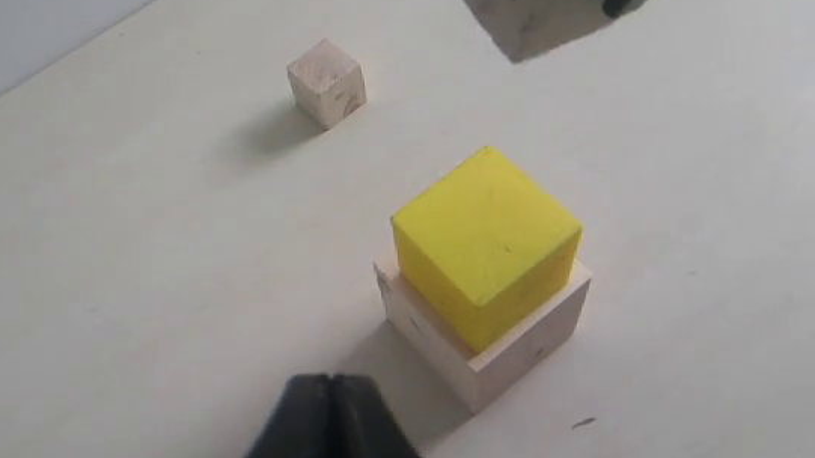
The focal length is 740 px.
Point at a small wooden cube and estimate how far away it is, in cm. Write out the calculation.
Pixel: (327, 85)
Edge pixels: (306, 54), (350, 114)
Size in the image = √((350 - 306)² + (114 - 54)²) = 74 px
Physical size ≈ 5.3 cm
Depth = focal length × physical size / size in the image = 740 × 5.3 / 74 = 53.0 cm
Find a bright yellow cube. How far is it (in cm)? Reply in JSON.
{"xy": [488, 243], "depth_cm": 32.2}
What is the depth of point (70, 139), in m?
0.584
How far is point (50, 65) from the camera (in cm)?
62.7
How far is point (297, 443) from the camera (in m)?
0.092
